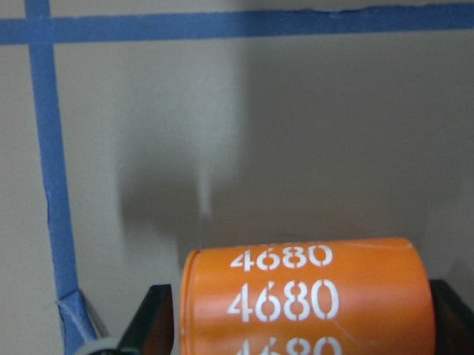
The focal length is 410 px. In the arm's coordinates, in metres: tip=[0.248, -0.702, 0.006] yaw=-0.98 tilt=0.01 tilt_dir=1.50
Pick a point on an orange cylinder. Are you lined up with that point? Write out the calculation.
Orange cylinder: at (303, 303)
Spot straight below the gripper: (294, 291)
Offset right in the picture ≈ 0.001 m
Offset up in the picture ≈ 0.012 m, after correcting for the viewing angle (in raw pixels, the point is below the landing spot)
Picture right, in the arm's axes = (cos(yaw), sin(yaw)) = (cos(-0.98), sin(-0.98)) = (0.557, -0.830)
Picture up, in the arm's axes = (-sin(yaw), cos(yaw)) = (0.830, 0.557)
Move = offset right × picture right + offset up × picture up = 0.001 × (0.557, -0.830) + 0.012 × (0.830, 0.557) = (0.011, 0.006) m
Target = tip + move = (0.248, -0.702) + (0.011, 0.006) = (0.259, -0.696) m
Length of the move = √(0.011² + 0.006²) = 0.013 m
Lined up (within 0.02 m)? 0.013 < 0.02, so yes
